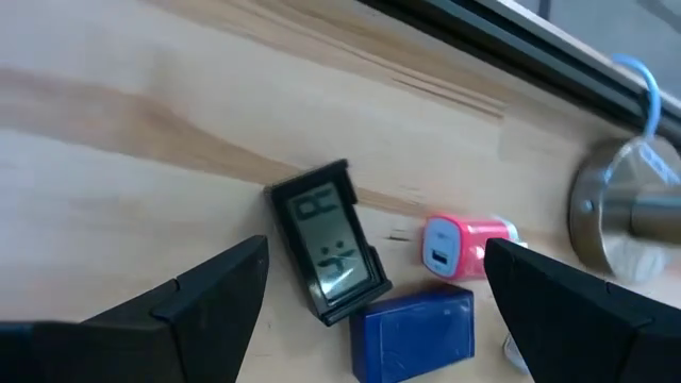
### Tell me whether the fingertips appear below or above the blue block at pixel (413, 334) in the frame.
The fingertips appear above the blue block at pixel (413, 334) in the frame.

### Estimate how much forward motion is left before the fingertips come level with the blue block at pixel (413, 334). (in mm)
Projected onto the approach axis, the distance from the fingertips to the blue block at pixel (413, 334) comes to 29 millimeters.

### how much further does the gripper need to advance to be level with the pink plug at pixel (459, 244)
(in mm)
Ignoring sideways offset, the pink plug at pixel (459, 244) is ahead of the fingertips along the gripper's pointing direction by 41 millimeters.

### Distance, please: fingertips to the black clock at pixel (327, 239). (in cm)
The gap from the gripper tips to the black clock at pixel (327, 239) is around 3.9 centimeters.

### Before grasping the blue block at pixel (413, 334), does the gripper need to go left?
No.

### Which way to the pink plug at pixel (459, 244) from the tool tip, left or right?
Relative to the gripper, the pink plug at pixel (459, 244) is on the right.

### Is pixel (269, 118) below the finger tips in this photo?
No.

